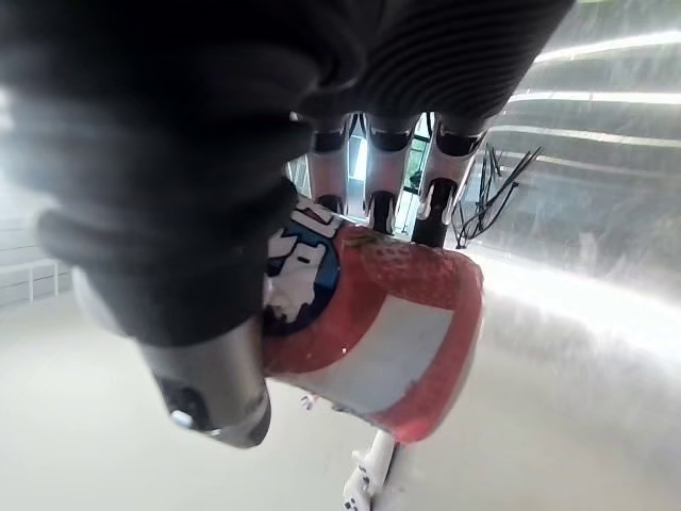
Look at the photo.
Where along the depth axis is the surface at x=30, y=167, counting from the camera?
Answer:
1.8 inches, roughly.
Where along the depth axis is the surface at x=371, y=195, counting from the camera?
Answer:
6.1 inches, roughly.
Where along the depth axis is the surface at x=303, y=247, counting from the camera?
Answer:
3.9 inches, roughly.
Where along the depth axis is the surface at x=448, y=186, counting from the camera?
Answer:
5.4 inches, roughly.
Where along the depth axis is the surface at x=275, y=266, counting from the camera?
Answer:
3.8 inches, roughly.
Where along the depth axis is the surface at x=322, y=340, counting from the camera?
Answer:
3.6 inches, roughly.
